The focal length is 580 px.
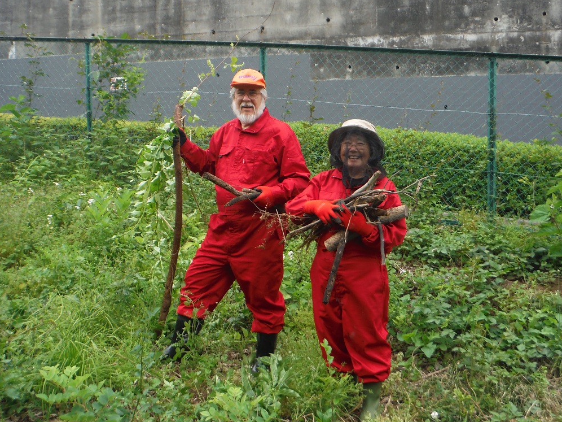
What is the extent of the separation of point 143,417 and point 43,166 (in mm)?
4846

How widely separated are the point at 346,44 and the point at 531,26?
4.59m

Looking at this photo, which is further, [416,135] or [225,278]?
[416,135]

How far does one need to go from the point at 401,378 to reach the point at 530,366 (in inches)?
35.8

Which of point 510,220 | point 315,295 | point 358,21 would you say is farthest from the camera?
point 358,21

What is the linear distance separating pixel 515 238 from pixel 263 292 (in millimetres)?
2915

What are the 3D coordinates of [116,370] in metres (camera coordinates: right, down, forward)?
(-1.01, 0.99, 3.63)

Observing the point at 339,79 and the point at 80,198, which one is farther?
the point at 339,79

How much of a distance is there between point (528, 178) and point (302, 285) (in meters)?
2.78

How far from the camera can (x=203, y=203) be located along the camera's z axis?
6149 millimetres

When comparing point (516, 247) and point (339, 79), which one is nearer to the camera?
point (516, 247)

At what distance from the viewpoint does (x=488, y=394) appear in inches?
147

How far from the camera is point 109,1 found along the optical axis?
18069 mm

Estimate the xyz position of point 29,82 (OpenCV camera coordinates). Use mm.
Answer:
(-3444, -1760, 8073)

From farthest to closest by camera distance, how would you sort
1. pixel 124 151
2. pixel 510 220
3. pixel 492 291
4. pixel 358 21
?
pixel 358 21
pixel 124 151
pixel 510 220
pixel 492 291

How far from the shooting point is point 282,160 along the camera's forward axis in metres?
4.03

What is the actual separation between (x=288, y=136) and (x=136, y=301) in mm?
1712

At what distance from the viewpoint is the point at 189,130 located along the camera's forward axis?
5.08 meters

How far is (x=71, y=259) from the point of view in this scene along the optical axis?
4992 millimetres

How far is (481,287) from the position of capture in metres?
4.97

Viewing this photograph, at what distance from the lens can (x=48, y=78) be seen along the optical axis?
893cm

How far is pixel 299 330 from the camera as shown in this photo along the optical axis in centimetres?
462

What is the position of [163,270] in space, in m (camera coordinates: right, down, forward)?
(-0.94, 0.48, 4.69)
